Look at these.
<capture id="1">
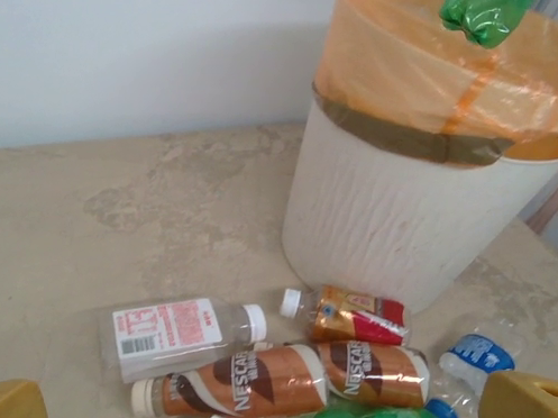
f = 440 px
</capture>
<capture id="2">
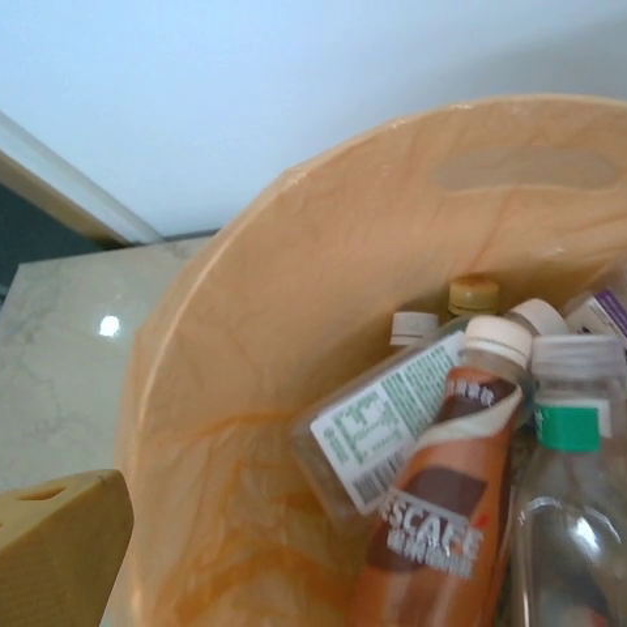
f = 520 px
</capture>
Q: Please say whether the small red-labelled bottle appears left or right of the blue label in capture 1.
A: left
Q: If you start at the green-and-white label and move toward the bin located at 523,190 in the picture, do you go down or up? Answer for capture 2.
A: up
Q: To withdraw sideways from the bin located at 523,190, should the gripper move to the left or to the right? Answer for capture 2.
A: left
